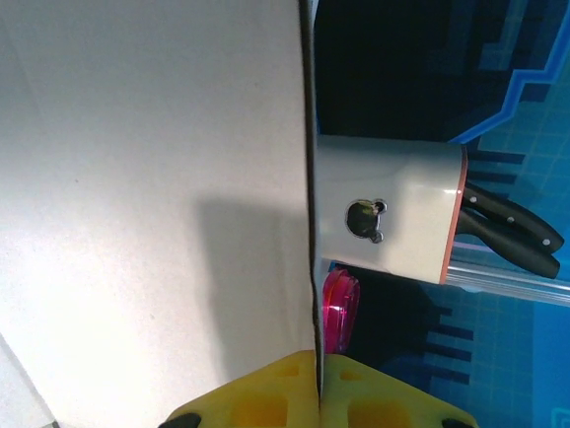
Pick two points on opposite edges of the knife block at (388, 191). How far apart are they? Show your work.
True size ≈ 13.4 cm
Edges: (382, 271), (392, 140)
Size in pixels = √((392 − 382)² + (271 − 140)²) = 131 px
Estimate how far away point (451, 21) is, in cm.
42.6
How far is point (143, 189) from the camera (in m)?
0.090
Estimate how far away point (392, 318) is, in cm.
78.8
